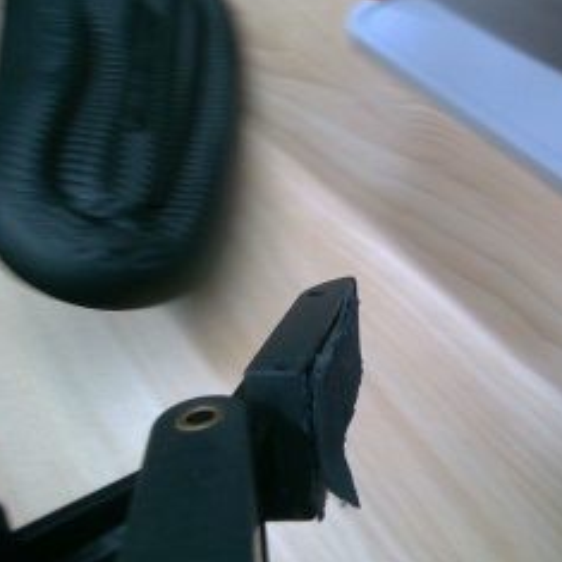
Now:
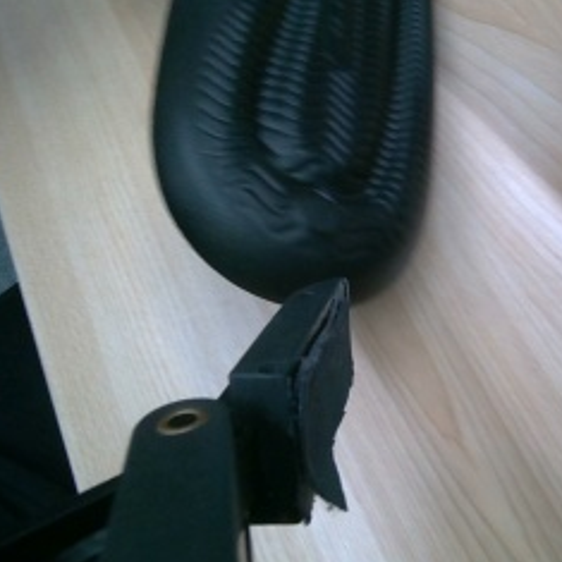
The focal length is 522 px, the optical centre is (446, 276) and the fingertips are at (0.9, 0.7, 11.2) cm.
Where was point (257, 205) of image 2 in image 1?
[60, 236]
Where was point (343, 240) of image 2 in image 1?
[137, 254]
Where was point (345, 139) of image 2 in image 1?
[142, 182]
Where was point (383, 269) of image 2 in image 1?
[183, 273]
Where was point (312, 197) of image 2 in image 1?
[110, 226]
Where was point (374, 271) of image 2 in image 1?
[173, 276]
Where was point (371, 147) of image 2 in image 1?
[167, 185]
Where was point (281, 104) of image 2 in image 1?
[81, 162]
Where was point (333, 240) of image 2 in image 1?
[128, 255]
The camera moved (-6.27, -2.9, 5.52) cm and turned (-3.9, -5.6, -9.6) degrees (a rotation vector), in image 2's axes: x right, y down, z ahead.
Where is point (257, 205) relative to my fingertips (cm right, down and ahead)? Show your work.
In image 1: (60, 236)
Lens distortion: small
Corrected for the turn = (60, 236) rotated by (3.9, 5.6, 9.6) degrees = (144, 147)
Disparity in x = 144 - 257 = -113 px
Pixels from centre = 144 - 446 = -302 px
Depth = (focal length × move right - pixels from centre × move ahead) / disparity = (522 × (-6.27) - (-302) × 5.52) / (-113) = (-3272.94 - (-1667.04)) / (-113) = -1605.9 / (-113) = 14.2 cm
Right of the camera = (x - centre x) × depth / focal length = (257 - 446) × 14.2 / 522 = -5.1 cm
Down from the camera = (y - centre y) × depth / focal length = (205 - 276) × 14.2 / 522 = -1.9 cm
From the fingertips = (right, down, depth) - fingertips = (-5.1, -1.9, 14.2) - (0.9, 0.7, 11.2) = (-6.0, -2.6, 3.0) cm
Would the fingertips close on that exact spot? no
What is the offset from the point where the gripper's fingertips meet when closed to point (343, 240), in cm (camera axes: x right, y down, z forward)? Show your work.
In image 1: (137, 254)
Lens distortion: small
Corrected for the turn = (137, 254) rotated by (3.9, 5.6, 9.6) degrees = (210, 175)
Disparity in x = 210 - 343 = -133 px
Pixels from centre = 210 - 446 = -236 px
Depth = (focal length × move right - pixels from centre × move ahead) / disparity = (522 × (-6.27) - (-236) × 5.52) / (-133) = (-3272.94 - (-1302.72)) / (-133) = -1970.22 / (-133) = 14.8 cm
Right of the camera = (x - centre x) × depth / focal length = (343 - 446) × 14.8 / 522 = -2.9 cm
Down from the camera = (y - centre y) × depth / focal length = (240 - 276) × 14.8 / 522 = -1.0 cm
From the fingertips = (right, down, depth) - fingertips = (-2.9, -1.0, 14.8) - (0.9, 0.7, 11.2) = (-3.8, -1.7, 3.6) cm
Would the fingertips close on that exact spot? no
